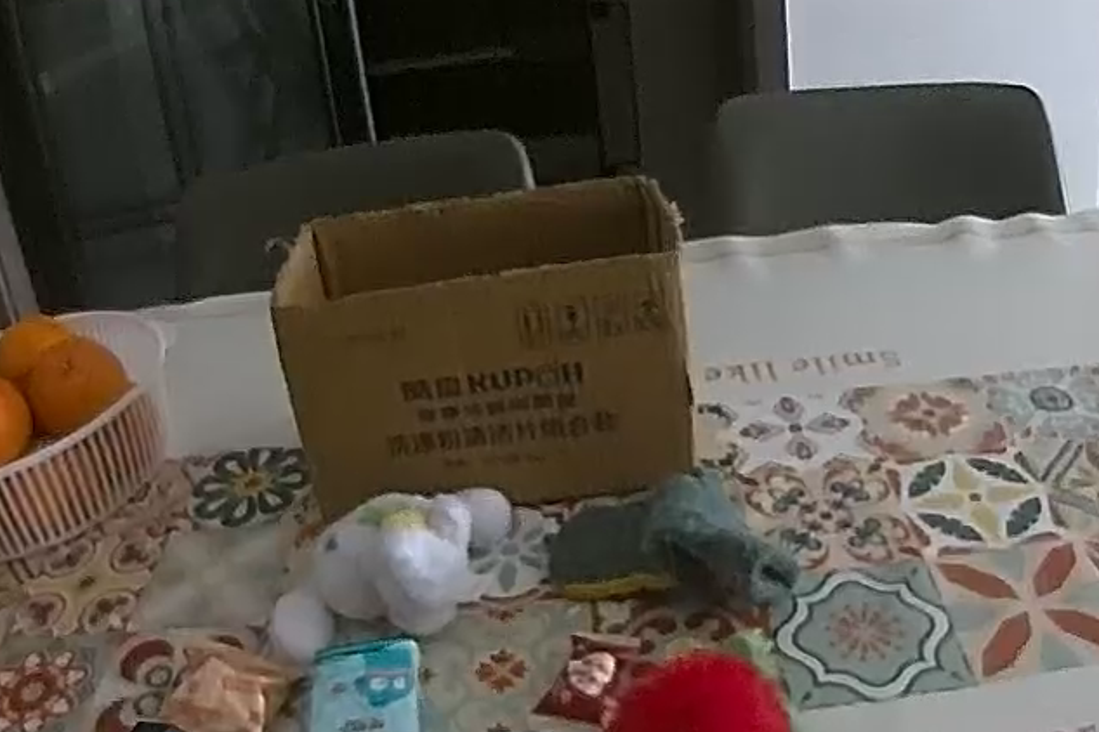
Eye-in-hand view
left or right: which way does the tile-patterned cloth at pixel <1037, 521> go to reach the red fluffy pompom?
Left.
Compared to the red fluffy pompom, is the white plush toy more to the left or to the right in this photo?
Left.
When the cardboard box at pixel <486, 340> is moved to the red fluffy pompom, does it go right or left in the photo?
Right.
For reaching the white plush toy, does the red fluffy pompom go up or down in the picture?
Up.
